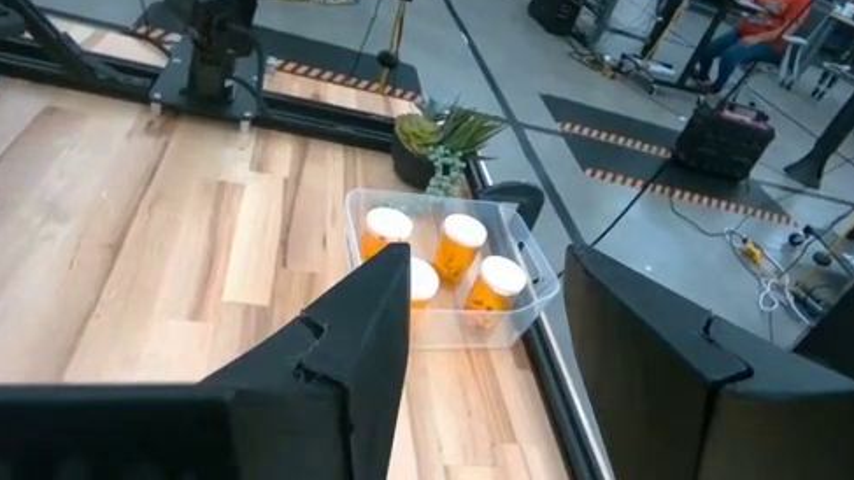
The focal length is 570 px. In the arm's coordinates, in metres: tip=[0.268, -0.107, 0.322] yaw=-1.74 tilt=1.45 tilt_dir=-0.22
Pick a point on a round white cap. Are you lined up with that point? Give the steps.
Round white cap: pixel (388, 223)
Where the gripper would land if lowered straight down: below the picture
Gap right in the picture ≈ 0.022 m
Gap up in the picture ≈ 0.373 m
Picture right, in the arm's axes = (cos(yaw), sin(yaw)) = (cos(-1.74), sin(-1.74)) = (-0.168, -0.986)
Picture up, in the arm's axes = (-sin(yaw), cos(yaw)) = (0.986, -0.168)
Move = gap right × picture right + gap up × picture up = 0.022 × (-0.168, -0.986) + 0.373 × (0.986, -0.168) = (0.364, -0.084) m
New position = tip + move = (0.268, -0.107) + (0.364, -0.084) = (0.632, -0.191) m
Distance to move = √(0.364² + (-0.084)²) = 0.374 m
Lined up (within 0.02 m)? 0.374 ≥ 0.02, so no
